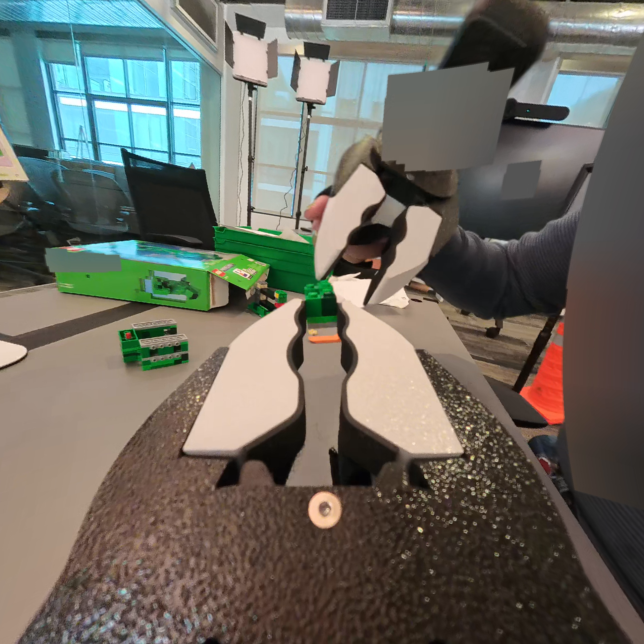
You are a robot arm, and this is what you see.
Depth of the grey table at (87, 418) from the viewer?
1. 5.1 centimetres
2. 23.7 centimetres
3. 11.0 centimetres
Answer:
2
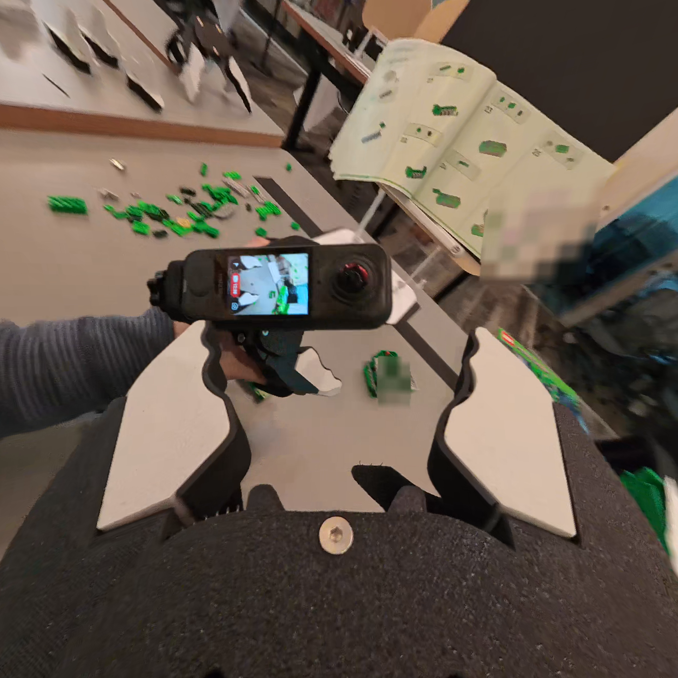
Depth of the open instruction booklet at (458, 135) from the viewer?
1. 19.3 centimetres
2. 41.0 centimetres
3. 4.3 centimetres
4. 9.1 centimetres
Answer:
2
